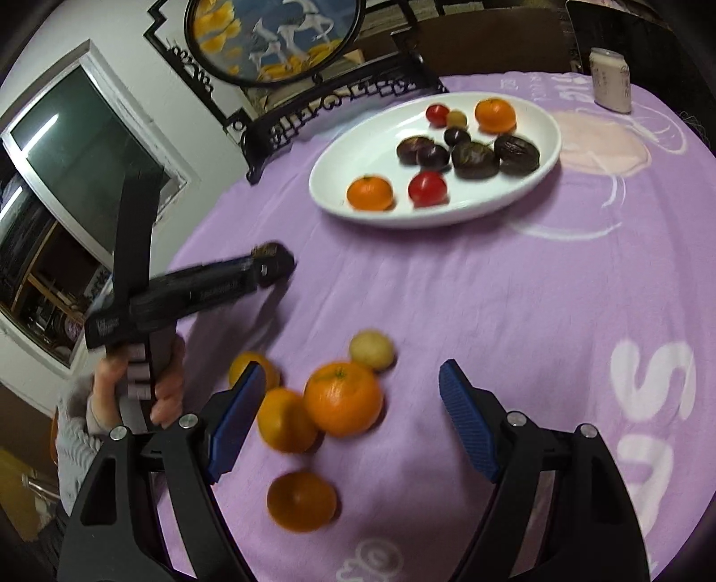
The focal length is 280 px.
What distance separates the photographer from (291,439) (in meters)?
0.129

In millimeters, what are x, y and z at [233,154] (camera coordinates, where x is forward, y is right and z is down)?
(1237, -646, -738)

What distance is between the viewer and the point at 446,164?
21.8 cm

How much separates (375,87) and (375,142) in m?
0.192

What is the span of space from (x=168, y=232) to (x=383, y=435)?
1368 mm

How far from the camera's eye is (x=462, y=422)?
8.8 cm

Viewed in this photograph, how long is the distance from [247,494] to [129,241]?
0.588 ft

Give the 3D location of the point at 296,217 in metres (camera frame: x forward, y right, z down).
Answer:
(0.302, -0.066, -0.085)

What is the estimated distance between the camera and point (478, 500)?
92 millimetres

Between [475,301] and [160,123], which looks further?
[160,123]

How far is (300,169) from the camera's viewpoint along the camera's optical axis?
39.4 cm

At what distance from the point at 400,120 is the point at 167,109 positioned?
129.6 centimetres

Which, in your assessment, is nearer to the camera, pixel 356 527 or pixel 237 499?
pixel 356 527

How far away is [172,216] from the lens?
1.088 m

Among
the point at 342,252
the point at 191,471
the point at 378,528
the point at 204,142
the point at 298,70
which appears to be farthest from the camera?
the point at 204,142

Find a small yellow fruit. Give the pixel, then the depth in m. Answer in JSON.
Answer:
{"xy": [372, 348], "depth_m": 0.144}

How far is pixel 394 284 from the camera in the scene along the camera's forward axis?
18.8cm

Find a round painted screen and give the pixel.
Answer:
[277, 36]

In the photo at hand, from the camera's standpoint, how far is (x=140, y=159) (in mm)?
936
